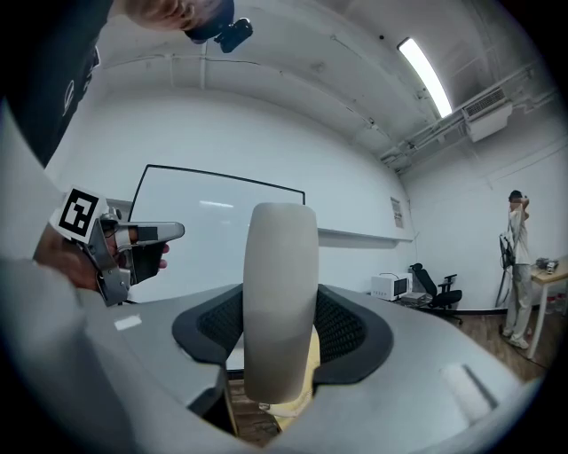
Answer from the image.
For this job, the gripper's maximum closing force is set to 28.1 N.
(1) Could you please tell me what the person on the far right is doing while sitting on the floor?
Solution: The person on the far right is actually standing beside a table, not sitting on the floor.
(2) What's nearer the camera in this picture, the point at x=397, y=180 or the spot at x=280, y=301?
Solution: The spot at x=280, y=301
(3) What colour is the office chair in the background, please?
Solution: Black
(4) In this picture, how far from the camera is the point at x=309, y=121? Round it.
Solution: ~1.7 meters
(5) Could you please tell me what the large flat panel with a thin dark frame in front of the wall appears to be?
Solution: It appears to be a whiteboard.
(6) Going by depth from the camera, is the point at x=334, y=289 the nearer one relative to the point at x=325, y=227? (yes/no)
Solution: Yes
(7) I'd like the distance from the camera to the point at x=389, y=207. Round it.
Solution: ~1.9 meters
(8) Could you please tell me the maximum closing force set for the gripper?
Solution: The gripper's maximum closing force is set to 28.1 N.
